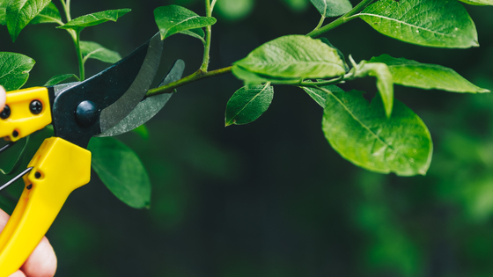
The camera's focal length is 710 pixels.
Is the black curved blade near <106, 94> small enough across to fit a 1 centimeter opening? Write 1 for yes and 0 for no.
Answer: 0
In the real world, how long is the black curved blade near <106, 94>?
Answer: 6.5 centimeters
